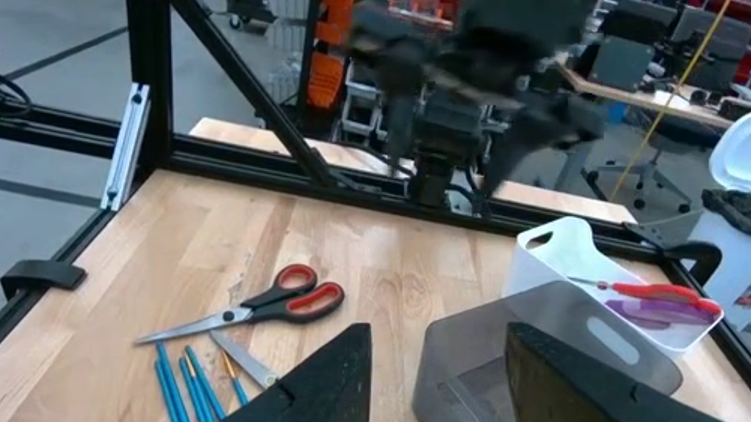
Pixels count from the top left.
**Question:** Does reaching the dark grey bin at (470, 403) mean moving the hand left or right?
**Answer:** right

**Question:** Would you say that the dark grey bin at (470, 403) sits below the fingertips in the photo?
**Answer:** yes

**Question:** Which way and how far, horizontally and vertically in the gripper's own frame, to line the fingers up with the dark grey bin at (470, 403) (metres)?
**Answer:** right by 0.049 / down by 0.167

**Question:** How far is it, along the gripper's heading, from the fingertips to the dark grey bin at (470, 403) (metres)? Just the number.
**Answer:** 0.200

